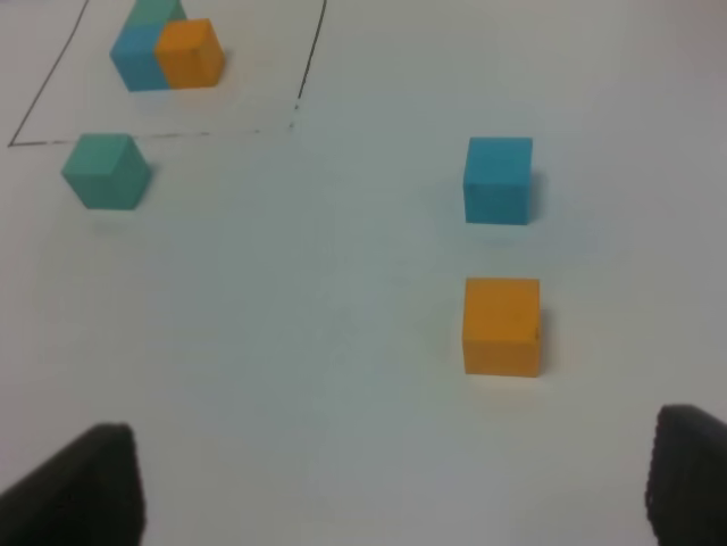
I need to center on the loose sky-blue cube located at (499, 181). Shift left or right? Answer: Right.
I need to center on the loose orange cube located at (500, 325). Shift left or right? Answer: Right.
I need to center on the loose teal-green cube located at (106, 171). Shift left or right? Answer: Left.
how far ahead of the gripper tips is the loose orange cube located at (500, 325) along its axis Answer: 8.5 in.
